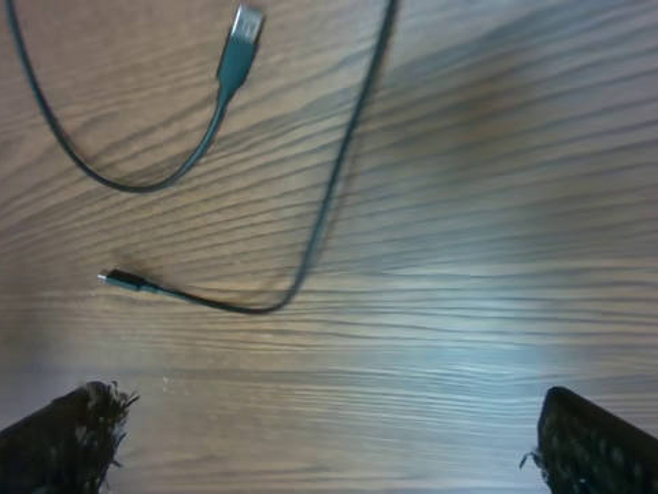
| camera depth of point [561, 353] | 9.7 inches |
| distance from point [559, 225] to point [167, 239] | 9.3 inches |
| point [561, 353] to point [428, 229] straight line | 4.1 inches |
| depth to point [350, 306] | 10.9 inches |
